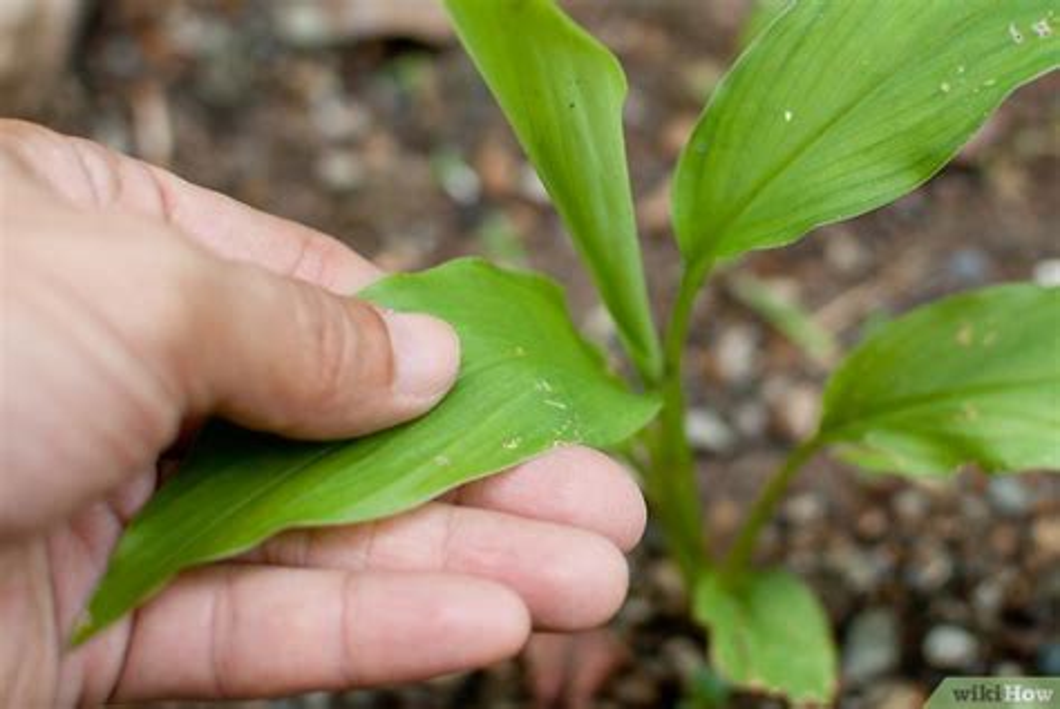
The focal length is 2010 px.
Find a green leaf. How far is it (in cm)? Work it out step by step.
Location: (403, 461)
Edges: (77, 636), (582, 341)
Span in the image = sqrt((582 - 77)**2 + (636 - 341)**2) = 585 px
True span ~ 9.8 cm
Depth = focal length * true span / span in the image = 2010 * 9.8 / 585 = 33.7 cm
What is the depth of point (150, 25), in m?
0.57
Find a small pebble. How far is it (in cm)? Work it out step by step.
Location: (871, 647)
Edges: (855, 685), (886, 609)
Span in the image = sqrt((886 - 855)**2 + (685 - 609)**2) = 82 px
True span ~ 1.8 cm
Depth = focal length * true span / span in the image = 2010 * 1.8 / 82 = 44.1 cm
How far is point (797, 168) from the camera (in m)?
0.35
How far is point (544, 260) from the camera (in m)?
0.52
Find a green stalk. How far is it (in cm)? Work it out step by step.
Location: (676, 446)
Edges: (683, 276), (689, 582)
Span in the image = sqrt((689 - 683)**2 + (582 - 276)**2) = 306 px
True span ~ 6.2 cm
Depth = focal length * true span / span in the image = 2010 * 6.2 / 306 = 40.7 cm
